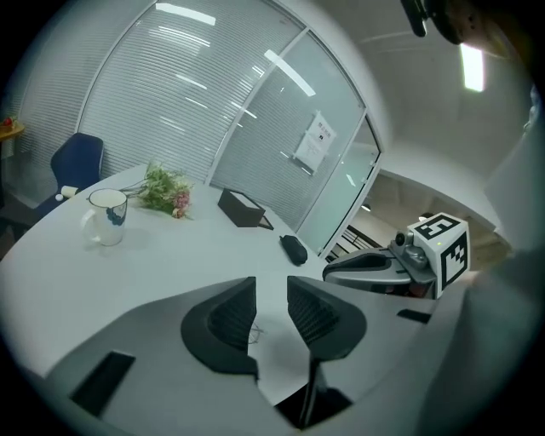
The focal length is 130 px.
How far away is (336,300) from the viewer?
0.06 m

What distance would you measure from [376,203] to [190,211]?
5.08 metres

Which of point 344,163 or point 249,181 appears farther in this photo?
point 344,163

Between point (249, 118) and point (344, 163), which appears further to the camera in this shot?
point (344, 163)

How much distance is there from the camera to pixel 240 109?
0.70m

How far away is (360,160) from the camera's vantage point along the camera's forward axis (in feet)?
5.46

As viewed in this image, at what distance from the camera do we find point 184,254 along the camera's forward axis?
10.30 inches

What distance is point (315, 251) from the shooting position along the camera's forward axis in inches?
84.64

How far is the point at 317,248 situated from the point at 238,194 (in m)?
1.89

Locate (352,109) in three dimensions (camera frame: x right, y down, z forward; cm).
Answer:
(93.8, -122.5, 107.5)

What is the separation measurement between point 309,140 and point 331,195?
2.871 ft

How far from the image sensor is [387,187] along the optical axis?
336.5cm

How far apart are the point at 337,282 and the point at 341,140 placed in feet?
5.21

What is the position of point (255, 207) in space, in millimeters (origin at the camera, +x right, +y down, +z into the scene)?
(-76, -39, 613)

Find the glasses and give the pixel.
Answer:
(255,333)

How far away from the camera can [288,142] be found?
979 millimetres

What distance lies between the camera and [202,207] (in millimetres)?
519

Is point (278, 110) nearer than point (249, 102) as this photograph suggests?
No
